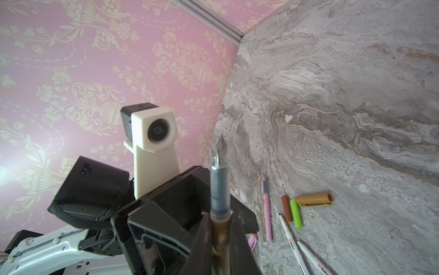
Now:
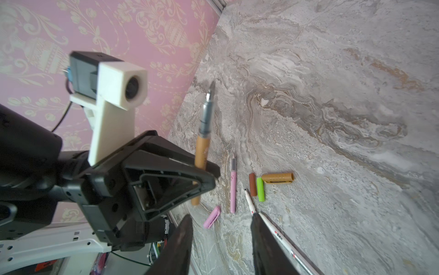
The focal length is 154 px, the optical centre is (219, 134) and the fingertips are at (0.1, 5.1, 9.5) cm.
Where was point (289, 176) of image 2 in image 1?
[325, 197]
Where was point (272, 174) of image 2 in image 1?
[307, 196]
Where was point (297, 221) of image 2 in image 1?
[344, 253]
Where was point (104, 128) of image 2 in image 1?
[140, 170]
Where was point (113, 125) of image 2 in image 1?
[150, 166]
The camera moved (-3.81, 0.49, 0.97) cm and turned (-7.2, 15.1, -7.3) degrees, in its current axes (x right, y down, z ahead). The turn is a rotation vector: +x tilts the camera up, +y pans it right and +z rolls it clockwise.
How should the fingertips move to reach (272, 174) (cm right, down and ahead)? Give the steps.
In image 1: (307, 196)
Lens distortion: small
With the camera's turn undone = (307, 196) rotated by (7.2, -15.1, 7.3) degrees = (251, 176)
Disparity in x = 251 − 272 = -21 px
Pixels from centre = 251 − 219 = 32 px
Depth = (focal length × move right − pixels from centre × move ahead) / disparity = (154 × (-3.81) − 32 × 0.97) / (-21) = (-586.74 − 31.04) / (-21) = -617.78 / (-21) = 29.4 cm
Right of the camera ≈ 10.1 cm
Down from the camera ≈ 7.1 cm
From the fingertips = (right, down, depth) − fingertips = (10.1, 7.1, 29.4) − (0.1, 5.1, 9.5) = (10.0, 2.0, 19.9) cm
Would the fingertips close on that exact spot? no
